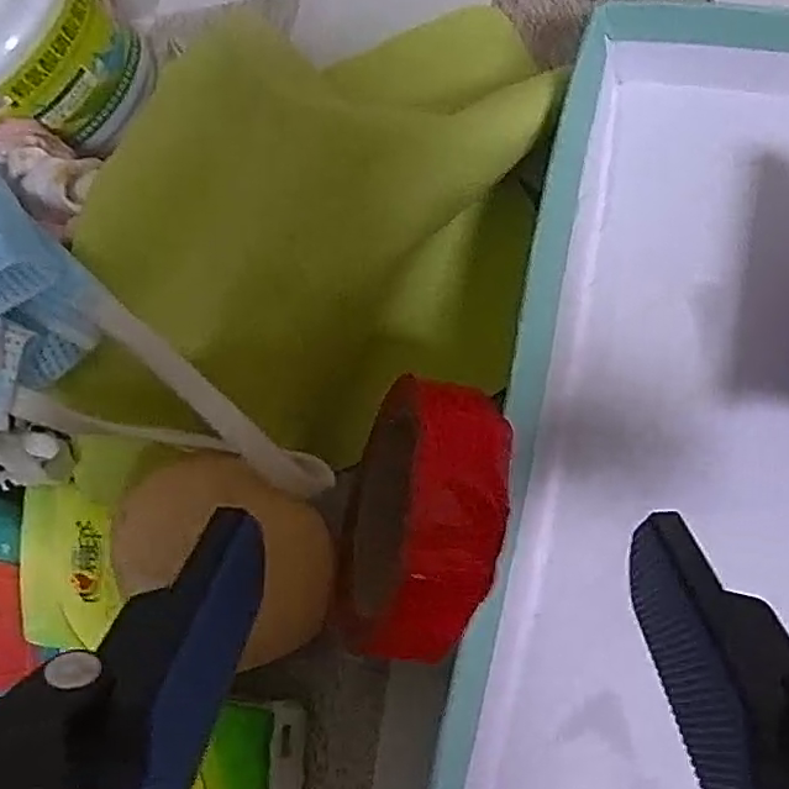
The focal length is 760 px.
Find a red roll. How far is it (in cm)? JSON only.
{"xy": [440, 503], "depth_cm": 12.8}
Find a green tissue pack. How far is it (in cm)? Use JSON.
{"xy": [242, 787], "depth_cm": 14.1}
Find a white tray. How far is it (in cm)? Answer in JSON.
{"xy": [551, 243], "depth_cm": 15.3}
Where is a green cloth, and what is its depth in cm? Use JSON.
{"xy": [304, 219], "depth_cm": 15.8}
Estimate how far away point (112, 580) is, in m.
0.17
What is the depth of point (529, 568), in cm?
15.8
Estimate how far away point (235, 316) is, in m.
0.16
